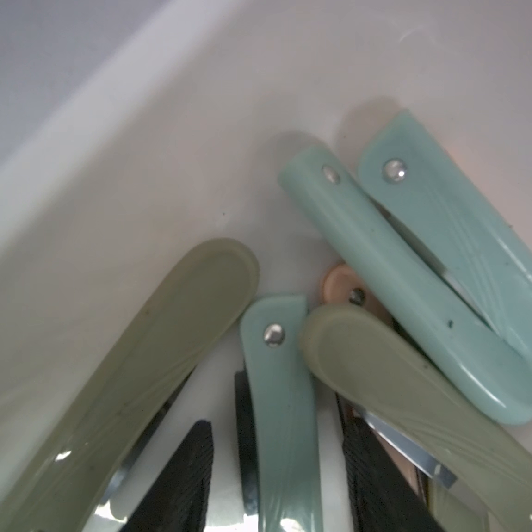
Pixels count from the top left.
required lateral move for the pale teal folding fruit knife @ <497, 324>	right
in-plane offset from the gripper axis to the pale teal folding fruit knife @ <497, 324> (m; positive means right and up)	[0.064, 0.033]
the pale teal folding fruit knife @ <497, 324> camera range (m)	0.087
